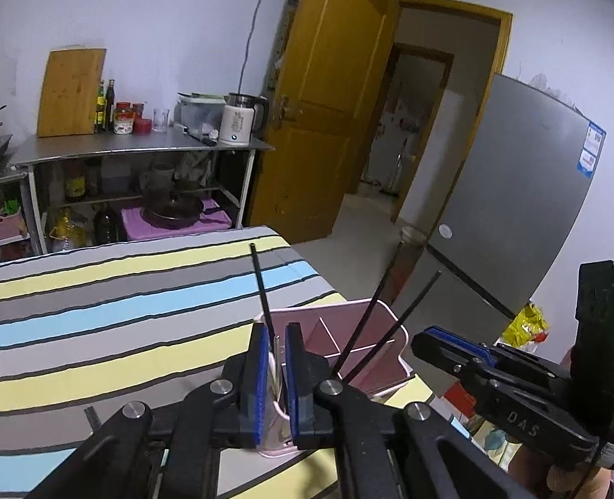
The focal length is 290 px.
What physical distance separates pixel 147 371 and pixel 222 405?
28.5 centimetres

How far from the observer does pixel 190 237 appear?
0.537 meters

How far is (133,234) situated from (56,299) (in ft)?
2.884

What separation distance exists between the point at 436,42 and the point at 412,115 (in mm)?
1279

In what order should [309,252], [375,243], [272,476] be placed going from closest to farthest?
1. [272,476]
2. [309,252]
3. [375,243]

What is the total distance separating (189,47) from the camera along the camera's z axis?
111.0 cm

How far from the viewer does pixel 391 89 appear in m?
3.041

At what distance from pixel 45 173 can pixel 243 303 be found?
3.911 ft

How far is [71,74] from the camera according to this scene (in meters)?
0.756

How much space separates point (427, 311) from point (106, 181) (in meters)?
1.607

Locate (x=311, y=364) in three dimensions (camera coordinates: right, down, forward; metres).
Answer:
(0.002, 0.039, 0.091)

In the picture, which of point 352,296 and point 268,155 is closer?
point 268,155

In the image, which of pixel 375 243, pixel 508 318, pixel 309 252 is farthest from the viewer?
pixel 375 243

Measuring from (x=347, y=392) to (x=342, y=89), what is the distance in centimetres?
174.5

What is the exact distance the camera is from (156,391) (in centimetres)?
26.1

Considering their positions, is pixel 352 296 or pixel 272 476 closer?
pixel 272 476

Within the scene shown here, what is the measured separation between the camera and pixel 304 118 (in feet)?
4.734

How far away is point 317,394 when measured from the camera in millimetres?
75

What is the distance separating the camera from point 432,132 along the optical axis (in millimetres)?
2524

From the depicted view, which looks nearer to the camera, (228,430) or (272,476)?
(228,430)

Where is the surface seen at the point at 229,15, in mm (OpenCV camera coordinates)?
(-379, -1291, 1114)

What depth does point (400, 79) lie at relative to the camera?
9.828 feet

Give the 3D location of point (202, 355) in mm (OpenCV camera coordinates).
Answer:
(-131, 136, 326)
